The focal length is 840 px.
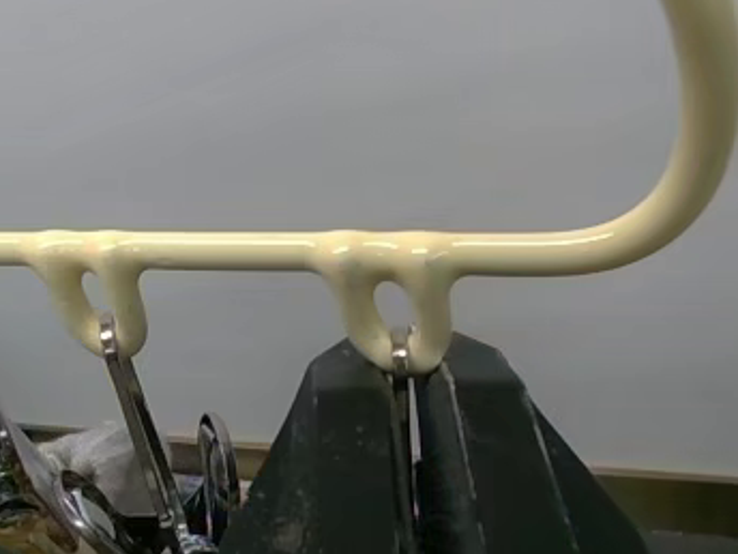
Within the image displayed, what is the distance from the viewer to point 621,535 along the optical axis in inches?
2.64

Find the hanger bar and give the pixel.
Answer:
(213, 252)

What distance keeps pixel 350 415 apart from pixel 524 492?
0.018 metres

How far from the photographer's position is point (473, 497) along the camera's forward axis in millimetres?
68

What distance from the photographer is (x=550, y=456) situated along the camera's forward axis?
0.241ft

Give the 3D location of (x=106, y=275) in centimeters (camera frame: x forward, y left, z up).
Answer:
(10.2, 3.2, 0.0)

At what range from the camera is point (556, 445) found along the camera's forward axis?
75mm

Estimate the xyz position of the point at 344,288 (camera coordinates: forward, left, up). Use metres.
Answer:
(0.091, 0.003, -0.001)

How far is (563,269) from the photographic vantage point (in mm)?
87

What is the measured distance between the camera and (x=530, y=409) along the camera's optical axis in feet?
0.261

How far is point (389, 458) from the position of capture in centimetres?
7.3

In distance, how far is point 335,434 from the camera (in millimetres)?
75
